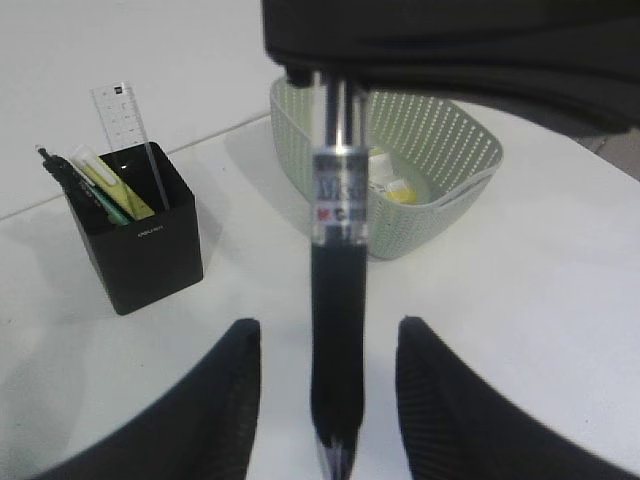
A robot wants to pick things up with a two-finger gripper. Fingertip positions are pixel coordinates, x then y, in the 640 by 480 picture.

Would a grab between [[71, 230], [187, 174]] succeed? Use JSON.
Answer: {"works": true}

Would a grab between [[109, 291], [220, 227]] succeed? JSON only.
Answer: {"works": false, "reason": "slips"}

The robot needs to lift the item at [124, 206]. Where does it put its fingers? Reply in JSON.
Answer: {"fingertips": [[63, 216], [181, 169]]}

